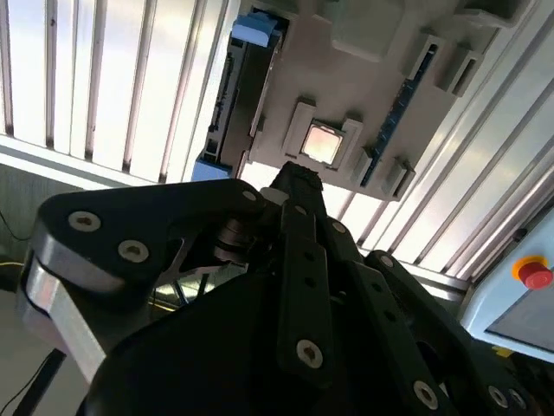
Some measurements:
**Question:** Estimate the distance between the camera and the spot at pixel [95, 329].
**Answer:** approximately 64 mm

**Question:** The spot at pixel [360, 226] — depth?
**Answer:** approximately 400 mm

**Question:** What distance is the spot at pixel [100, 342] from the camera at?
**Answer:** approximately 62 mm

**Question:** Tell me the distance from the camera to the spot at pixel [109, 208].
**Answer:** approximately 79 mm

